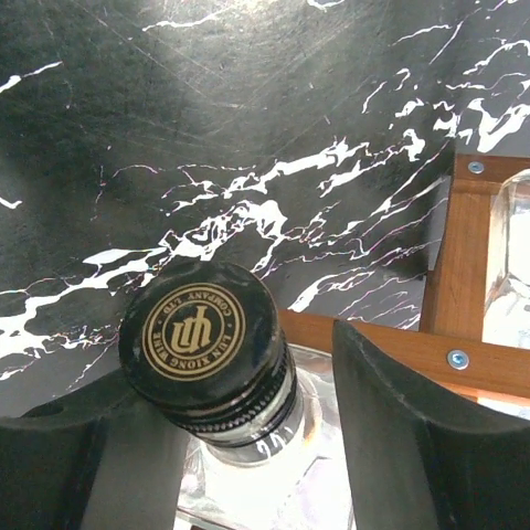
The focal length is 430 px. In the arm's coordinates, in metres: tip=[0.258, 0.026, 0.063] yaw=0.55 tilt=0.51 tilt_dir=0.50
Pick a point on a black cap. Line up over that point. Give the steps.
Black cap: at (204, 353)
Spot straight below the gripper: (206, 234)
Gap right in the picture ≈ -0.030 m
Gap up in the picture ≈ 0.063 m, ignoring height (the point only appears below the landing spot because of the viewpoint)
Picture right, in the arm's axes = (cos(yaw), sin(yaw)) = (cos(0.55), sin(0.55)) = (0.853, 0.523)
Picture up, in the arm's axes = (-sin(yaw), cos(yaw)) = (-0.523, 0.853)
Move = gap right × picture right + gap up × picture up = -0.030 × (0.853, 0.523) + 0.063 × (-0.523, 0.853) = (-0.059, 0.038) m
Target = tip + move = (0.258, 0.026) + (-0.059, 0.038) = (0.199, 0.064) m
Distance to move = √((-0.059)² + 0.038²) = 0.070 m
Lined up to begin with (within 0.02 m)? 0.070 ≥ 0.02, so no
